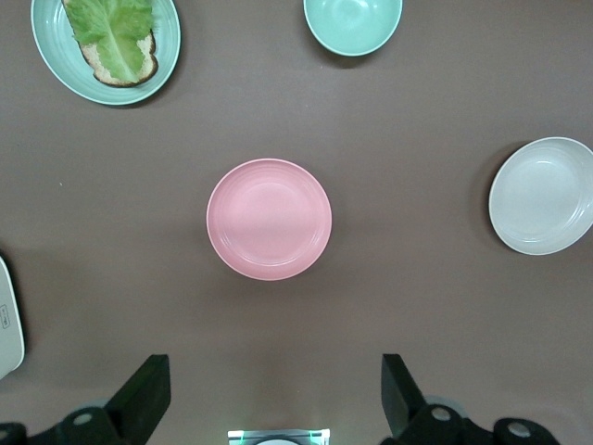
Query: how far away is the pink plate @ column 270, row 220 from the beige plate @ column 544, row 195
Result: 46.1 cm.
Query: the pink plate @ column 270, row 220 how wide
Result: 19.8 cm.
Query: From where this photo was taken, how far away is the pink plate @ column 270, row 220?
Result: 59.0 cm.
